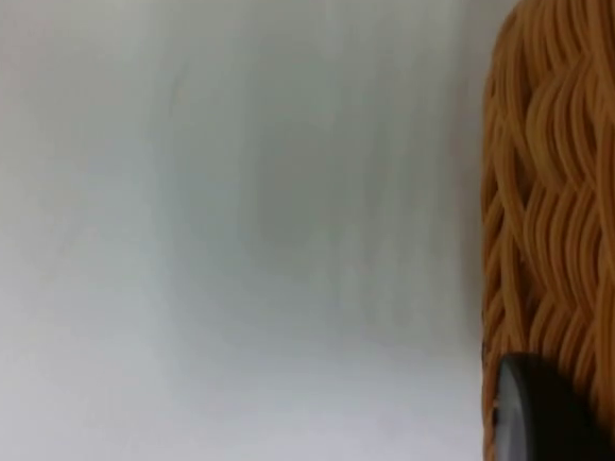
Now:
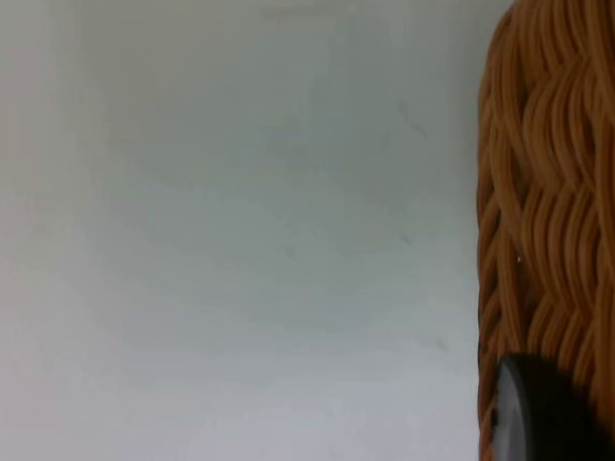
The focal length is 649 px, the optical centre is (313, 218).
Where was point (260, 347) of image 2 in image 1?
[391, 389]
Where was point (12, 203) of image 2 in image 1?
[18, 210]
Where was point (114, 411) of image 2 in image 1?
out of view
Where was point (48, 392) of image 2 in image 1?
out of view
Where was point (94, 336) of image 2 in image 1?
[160, 397]
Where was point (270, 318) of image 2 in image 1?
[403, 346]
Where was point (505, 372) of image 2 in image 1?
on the gripper
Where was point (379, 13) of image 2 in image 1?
out of view
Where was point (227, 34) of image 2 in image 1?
out of view
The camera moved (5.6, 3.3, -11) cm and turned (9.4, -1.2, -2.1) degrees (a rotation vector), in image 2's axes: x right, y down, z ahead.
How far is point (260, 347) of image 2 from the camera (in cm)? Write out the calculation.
Match in image 1: (391, 389)
Lens distortion: small
Corrected for the turn = (391, 389) rotated by (-9.4, 1.2, 2.1) degrees = (401, 513)
Shift in y = 513 - 347 = 166 px
Pixels from centre = 513 - 218 = 295 px
Depth = (focal length * move down - pixels from centre * move ahead) / shift = (649 * 3.3 - 295 * (-11)) / 166 = (2141.7 - (-3245)) / 166 = 5386.7 / 166 = 32.4 cm
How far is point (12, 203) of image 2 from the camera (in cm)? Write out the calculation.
Match in image 1: (18, 210)
Lens distortion: small
Corrected for the turn = (18, 210) rotated by (-9.4, 1.2, 2.1) degrees = (30, 306)
Shift in y = 306 - 203 = 103 px
Pixels from centre = 306 - 218 = 88 px
Depth = (focal length * move down - pixels from centre * move ahead) / shift = (649 * 3.3 - 88 * (-11)) / 103 = (2141.7 - (-968)) / 103 = 3109.7 / 103 = 30.2 cm
